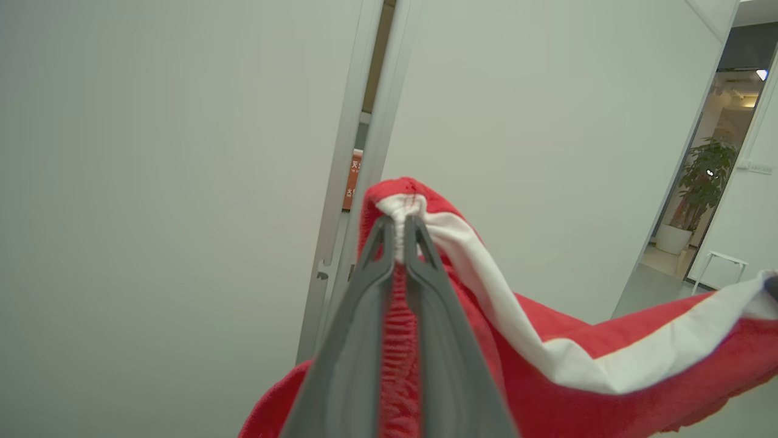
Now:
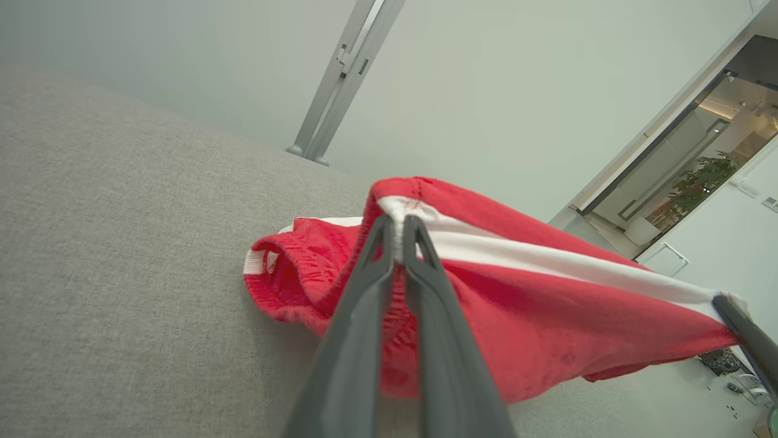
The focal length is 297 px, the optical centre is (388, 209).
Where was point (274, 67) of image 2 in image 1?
[246, 312]
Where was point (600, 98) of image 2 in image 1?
[615, 181]
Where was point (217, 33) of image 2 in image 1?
[167, 306]
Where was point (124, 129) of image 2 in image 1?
out of view
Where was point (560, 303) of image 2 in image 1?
moved
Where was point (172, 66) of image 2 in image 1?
[120, 362]
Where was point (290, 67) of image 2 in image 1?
[266, 303]
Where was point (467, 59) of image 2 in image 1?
[465, 210]
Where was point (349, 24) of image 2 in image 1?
[322, 234]
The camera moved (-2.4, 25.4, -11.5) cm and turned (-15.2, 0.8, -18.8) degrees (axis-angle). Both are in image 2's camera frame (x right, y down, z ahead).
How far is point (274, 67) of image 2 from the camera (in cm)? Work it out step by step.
Same point in image 1: (246, 312)
Lens distortion: small
Without the rotation = (246, 312) rotated by (15.2, -0.8, 18.8) degrees = (233, 182)
Parallax in y = 182 - 67 = 115 px
Pixels from centre = 182 - 209 = -27 px
Depth = (focal length × move down - pixels from centre × move ahead) / parallax = (297 × 25.4 - (-27) × (-11.5)) / 115 = (7543.8 - 310.5) / 115 = 7233.3 / 115 = 62.9 cm
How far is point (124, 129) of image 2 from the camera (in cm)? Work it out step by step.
Same point in image 1: out of view, so can't triangulate
Estimated depth ≈ 28.6 cm
